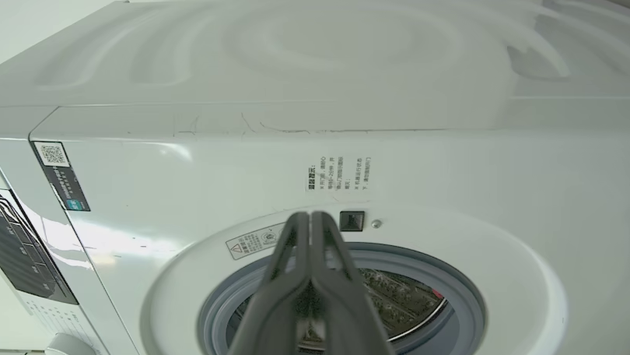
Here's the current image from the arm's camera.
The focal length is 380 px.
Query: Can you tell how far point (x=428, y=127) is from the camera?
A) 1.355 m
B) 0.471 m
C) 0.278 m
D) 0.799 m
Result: C)
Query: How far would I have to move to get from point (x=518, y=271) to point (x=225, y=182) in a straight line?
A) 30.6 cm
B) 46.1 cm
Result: A)
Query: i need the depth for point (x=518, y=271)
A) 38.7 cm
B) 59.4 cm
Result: A)
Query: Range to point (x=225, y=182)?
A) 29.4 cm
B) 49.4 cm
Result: A)
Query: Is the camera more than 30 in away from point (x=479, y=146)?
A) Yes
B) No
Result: B)
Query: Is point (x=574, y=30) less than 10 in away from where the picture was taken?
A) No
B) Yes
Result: A)
